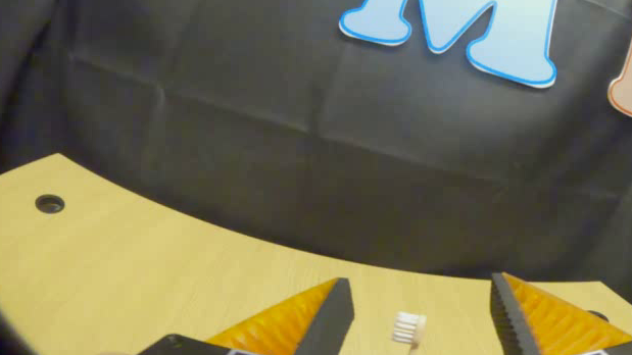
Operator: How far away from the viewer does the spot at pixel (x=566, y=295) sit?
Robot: about 45.3cm
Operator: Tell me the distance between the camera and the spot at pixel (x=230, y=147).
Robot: about 61.2cm
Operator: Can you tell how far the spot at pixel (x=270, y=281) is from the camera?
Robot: about 43.9cm
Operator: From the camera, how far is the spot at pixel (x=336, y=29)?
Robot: about 54.2cm
